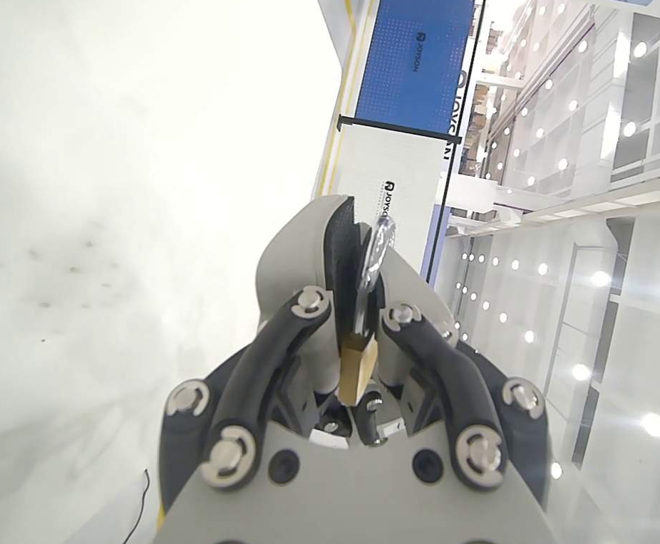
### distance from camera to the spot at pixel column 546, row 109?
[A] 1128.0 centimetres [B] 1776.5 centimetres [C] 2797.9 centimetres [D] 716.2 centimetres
D

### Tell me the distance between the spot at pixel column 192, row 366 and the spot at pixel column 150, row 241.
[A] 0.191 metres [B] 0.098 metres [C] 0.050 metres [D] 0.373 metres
A

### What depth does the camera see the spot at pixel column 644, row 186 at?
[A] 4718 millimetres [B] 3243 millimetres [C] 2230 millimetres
A

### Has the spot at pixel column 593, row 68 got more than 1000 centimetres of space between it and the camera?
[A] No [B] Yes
A

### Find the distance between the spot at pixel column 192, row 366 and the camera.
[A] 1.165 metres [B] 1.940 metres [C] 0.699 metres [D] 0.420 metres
D

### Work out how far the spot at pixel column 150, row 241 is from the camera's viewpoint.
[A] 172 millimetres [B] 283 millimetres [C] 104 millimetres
B

